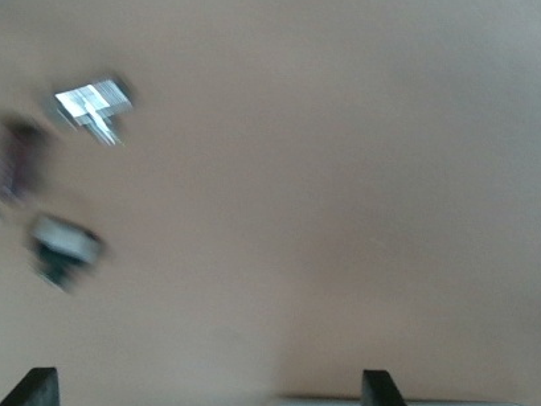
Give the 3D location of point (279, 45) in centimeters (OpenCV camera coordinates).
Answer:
(0.6, -10.9, 35.7)

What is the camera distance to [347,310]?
1.625 ft

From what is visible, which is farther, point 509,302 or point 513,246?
point 509,302

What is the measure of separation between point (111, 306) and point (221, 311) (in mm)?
105

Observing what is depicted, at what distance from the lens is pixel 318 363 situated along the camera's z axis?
53.4cm

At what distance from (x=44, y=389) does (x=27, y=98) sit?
0.944ft

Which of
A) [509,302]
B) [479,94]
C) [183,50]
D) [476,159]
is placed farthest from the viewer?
[509,302]

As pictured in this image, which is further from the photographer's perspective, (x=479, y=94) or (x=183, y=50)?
(x=479, y=94)

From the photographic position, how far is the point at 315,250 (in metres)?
0.455

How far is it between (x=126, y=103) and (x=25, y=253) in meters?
0.176

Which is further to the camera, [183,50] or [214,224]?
[214,224]

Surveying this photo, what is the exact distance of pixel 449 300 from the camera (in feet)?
1.620

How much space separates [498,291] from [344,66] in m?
0.270

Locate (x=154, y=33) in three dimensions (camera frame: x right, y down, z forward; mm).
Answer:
(-80, -116, 348)

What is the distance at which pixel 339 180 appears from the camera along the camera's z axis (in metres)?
0.418

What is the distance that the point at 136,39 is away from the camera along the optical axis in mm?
350

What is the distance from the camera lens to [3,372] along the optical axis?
0.522m

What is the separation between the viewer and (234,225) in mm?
436

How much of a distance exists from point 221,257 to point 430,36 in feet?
0.799

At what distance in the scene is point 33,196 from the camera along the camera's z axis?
0.411 meters

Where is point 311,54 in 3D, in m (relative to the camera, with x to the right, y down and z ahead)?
(0.028, -0.104, 0.362)

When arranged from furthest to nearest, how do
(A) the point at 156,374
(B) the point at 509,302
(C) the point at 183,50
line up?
1. (A) the point at 156,374
2. (B) the point at 509,302
3. (C) the point at 183,50

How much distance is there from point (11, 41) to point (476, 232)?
398mm
